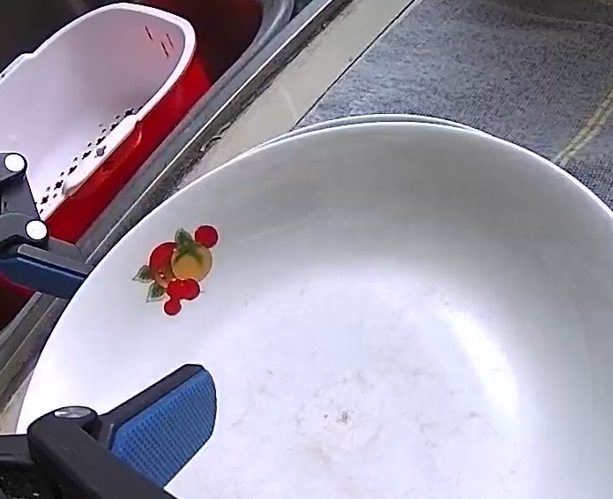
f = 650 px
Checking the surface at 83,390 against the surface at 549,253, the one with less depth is the surface at 549,253.
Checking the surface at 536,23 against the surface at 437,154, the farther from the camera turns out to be the surface at 536,23.
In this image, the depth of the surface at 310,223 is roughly 19 cm.
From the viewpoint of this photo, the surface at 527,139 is 25 cm away.
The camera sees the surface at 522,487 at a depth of 13 cm.
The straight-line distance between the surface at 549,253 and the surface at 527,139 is 12 cm.
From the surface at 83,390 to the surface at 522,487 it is 12 cm.
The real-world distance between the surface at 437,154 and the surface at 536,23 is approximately 16 cm.
